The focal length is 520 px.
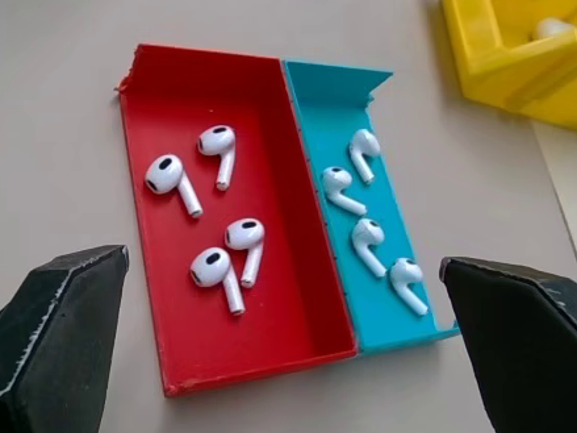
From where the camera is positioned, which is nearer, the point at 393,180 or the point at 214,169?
the point at 214,169

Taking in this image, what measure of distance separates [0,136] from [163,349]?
0.11m

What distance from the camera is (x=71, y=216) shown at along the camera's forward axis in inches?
8.23

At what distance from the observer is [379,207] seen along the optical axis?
28.6 centimetres

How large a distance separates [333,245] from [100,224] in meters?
0.10

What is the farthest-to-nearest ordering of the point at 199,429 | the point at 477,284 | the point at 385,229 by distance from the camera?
the point at 385,229
the point at 199,429
the point at 477,284

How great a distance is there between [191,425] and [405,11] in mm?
316

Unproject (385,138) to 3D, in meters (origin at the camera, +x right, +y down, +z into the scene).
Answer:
(0.057, -0.046, 0.314)

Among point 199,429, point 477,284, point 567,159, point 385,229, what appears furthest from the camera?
point 567,159

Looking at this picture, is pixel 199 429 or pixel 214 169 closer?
pixel 199 429

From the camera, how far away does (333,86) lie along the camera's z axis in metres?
0.29

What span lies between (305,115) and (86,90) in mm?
116

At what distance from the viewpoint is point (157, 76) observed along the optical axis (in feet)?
0.79

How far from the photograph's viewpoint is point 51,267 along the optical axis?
0.246ft

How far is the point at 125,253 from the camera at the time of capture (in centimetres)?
10.4

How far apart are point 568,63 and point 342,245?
0.634ft

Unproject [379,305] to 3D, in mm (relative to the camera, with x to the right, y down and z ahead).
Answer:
(44, 44, 258)

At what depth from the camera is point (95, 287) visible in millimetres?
80

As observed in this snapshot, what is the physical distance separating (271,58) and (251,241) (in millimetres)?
90

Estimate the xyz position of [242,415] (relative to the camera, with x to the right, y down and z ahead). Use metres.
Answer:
(-0.018, 0.080, 0.205)

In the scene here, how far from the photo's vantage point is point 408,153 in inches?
12.48

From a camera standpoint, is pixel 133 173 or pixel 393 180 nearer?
pixel 133 173

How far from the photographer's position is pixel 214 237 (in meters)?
0.23
